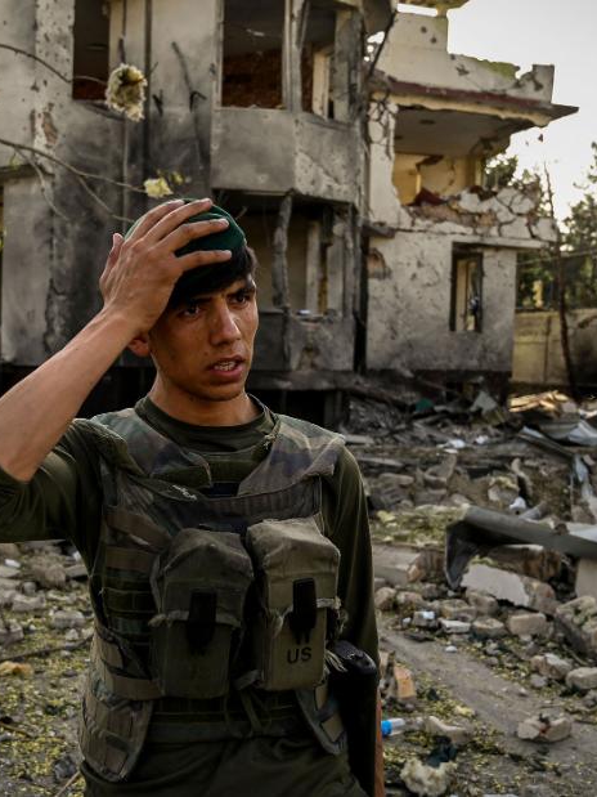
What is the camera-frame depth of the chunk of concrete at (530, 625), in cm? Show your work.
Opposite edges: (505, 624), (550, 624)
Physical size parallel to the image plane ≈ 27.7 cm
Size in the image = 550 − 505 = 45 px
Focal length ≈ 850 px
Depth = focal length × physical size ÷ size in the image = 850 × 27.7 ÷ 45 = 523.2 cm
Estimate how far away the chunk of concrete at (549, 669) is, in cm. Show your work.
Opposite edges: (531, 657), (568, 673)
Physical size parallel to the image plane ≈ 21.9 cm
Size in the image = √((568 − 531)² + (673 − 657)²) = 40 px
Depth = focal length × physical size ÷ size in the image = 850 × 21.9 ÷ 40 = 465.4 cm
